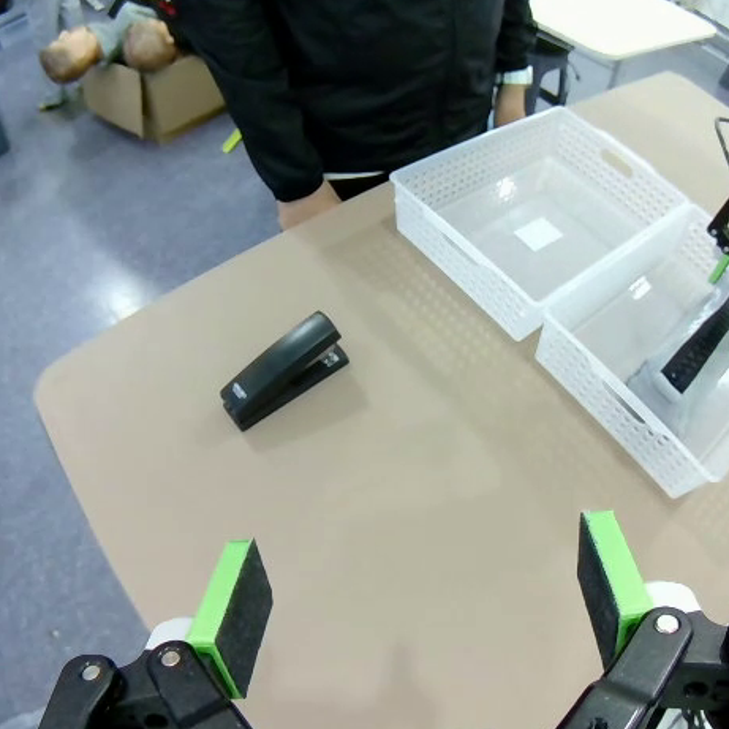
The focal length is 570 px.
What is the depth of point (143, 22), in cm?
169.4
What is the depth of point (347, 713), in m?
0.377
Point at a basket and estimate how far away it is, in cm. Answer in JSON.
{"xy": [521, 206], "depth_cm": 65.8}
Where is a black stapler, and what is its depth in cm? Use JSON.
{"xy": [305, 356], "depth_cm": 47.8}
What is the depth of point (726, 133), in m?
0.817
